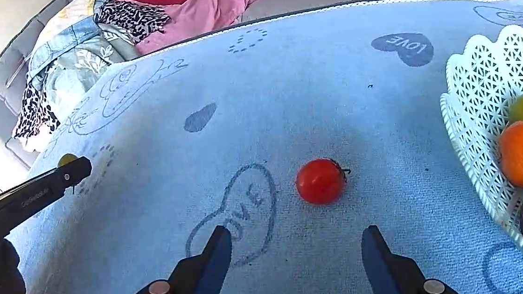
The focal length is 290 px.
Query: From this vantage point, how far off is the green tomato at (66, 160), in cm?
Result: about 20.2 cm
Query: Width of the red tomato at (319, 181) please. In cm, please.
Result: about 2.8 cm
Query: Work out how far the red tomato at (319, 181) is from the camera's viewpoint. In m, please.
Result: about 0.158 m
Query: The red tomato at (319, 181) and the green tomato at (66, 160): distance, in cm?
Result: about 22.7 cm
